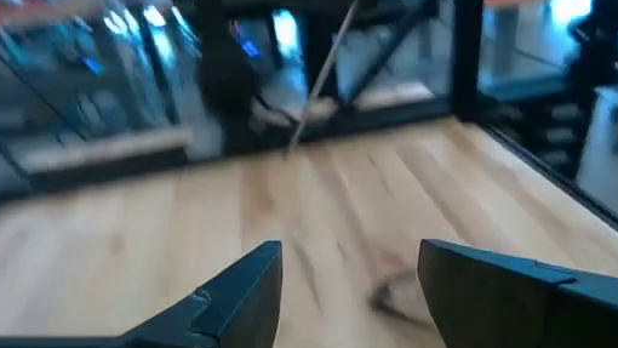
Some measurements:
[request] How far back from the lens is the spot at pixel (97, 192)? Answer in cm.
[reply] 59.0 centimetres from the camera.
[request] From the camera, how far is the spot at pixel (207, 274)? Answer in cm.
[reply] I'd estimate 39.7 centimetres.
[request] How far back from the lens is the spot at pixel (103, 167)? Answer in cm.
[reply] 62.4 centimetres, roughly.
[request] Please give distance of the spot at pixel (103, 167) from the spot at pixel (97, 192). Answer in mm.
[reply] Roughly 51 millimetres in a straight line.
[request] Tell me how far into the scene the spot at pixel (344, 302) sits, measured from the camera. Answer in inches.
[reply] 13.4 inches from the camera.
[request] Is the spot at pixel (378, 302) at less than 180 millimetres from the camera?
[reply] No.
